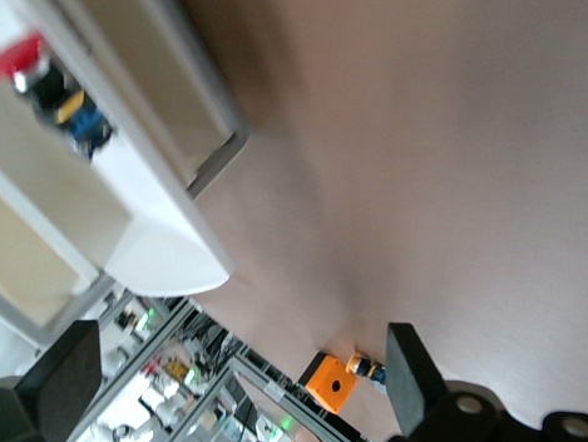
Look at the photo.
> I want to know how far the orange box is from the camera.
roughly 92.5 cm
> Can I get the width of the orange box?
roughly 8.9 cm
